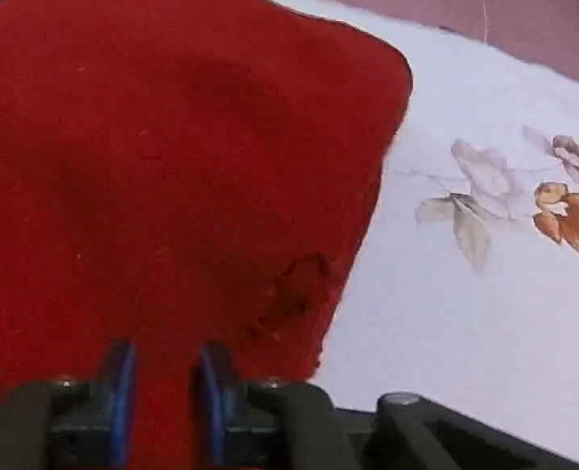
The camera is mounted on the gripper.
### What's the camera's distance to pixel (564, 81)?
42.7 centimetres.

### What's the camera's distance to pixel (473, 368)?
20.3 centimetres.

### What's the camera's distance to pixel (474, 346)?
21.1 centimetres.

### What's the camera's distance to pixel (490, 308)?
22.6 centimetres.

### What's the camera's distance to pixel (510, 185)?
29.7 centimetres.

